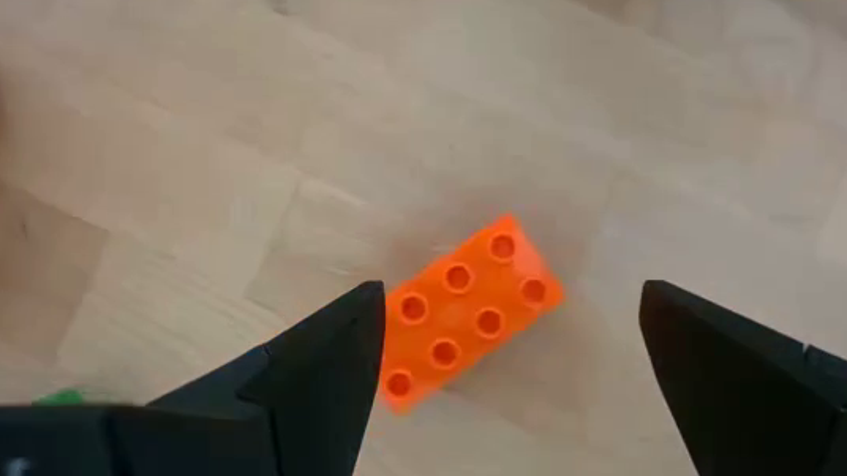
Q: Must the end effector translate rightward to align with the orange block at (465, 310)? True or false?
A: false
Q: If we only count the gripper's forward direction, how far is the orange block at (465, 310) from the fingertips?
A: 2.5 centimeters
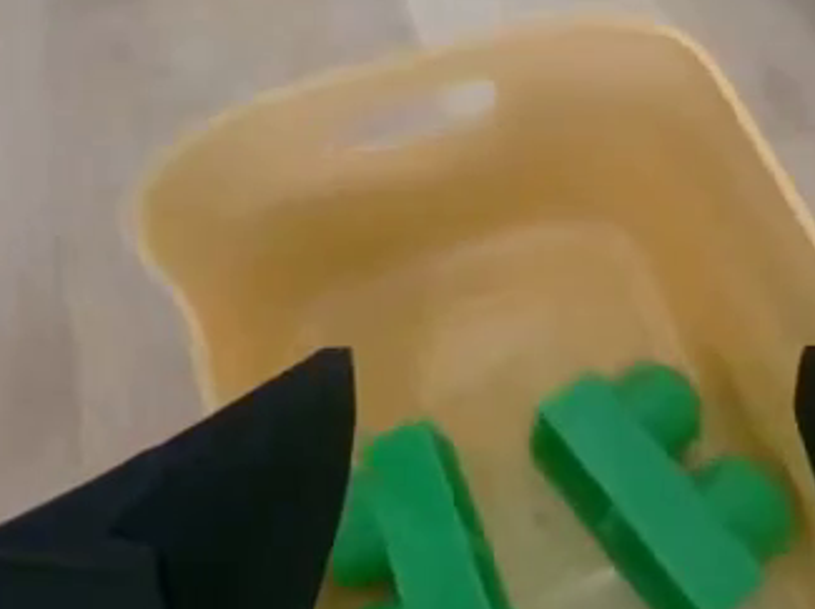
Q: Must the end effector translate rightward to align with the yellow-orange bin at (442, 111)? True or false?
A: false
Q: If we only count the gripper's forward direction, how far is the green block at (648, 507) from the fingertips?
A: 5.0 centimeters
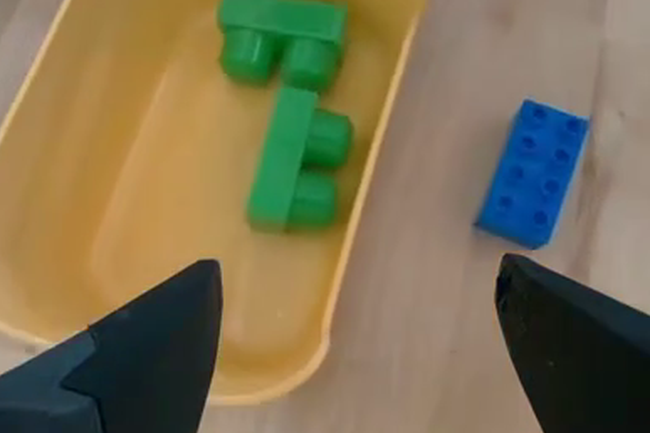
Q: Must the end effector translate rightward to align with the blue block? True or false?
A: true
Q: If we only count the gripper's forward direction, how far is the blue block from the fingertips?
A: 14.7 centimeters
